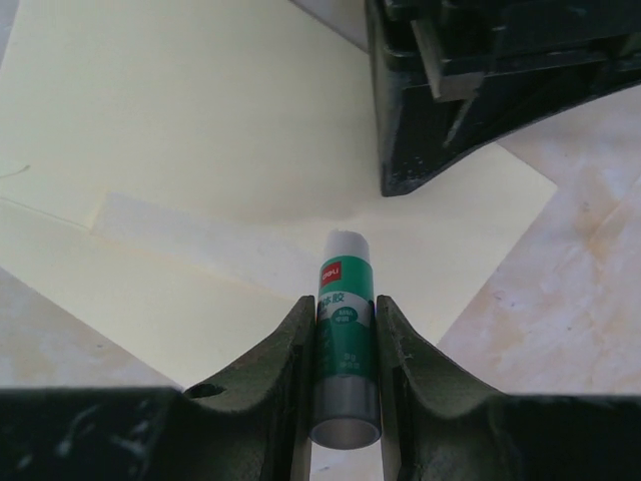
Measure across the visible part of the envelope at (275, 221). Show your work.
Actual span ≈ 22.3 cm
Opposite edges: (7, 45), (445, 333)
Span in the image = √((445 - 7)² + (333 - 45)²) = 524 px
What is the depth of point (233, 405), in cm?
6.1
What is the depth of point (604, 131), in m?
0.207
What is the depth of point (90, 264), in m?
0.174
